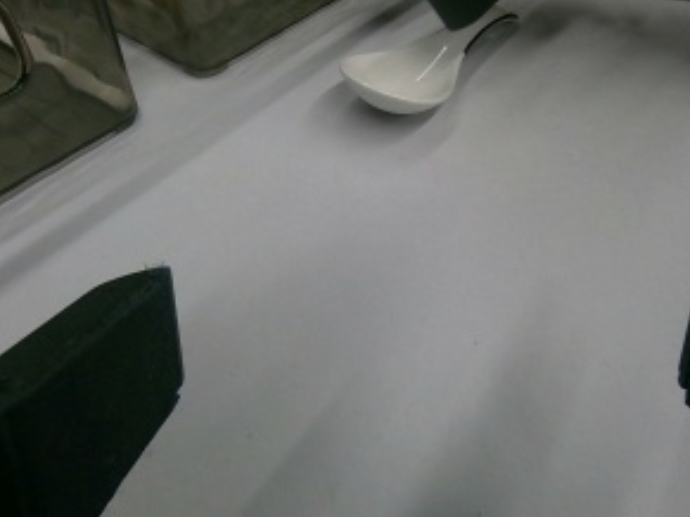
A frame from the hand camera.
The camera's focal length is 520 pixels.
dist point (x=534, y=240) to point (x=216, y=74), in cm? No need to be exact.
I'd say 15 centimeters.
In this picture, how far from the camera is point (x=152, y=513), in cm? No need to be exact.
About 12 centimeters.
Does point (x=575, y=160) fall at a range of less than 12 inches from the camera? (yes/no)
yes
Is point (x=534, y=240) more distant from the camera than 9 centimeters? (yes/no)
yes
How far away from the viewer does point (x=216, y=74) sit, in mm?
I'd estimate 227 millimeters.
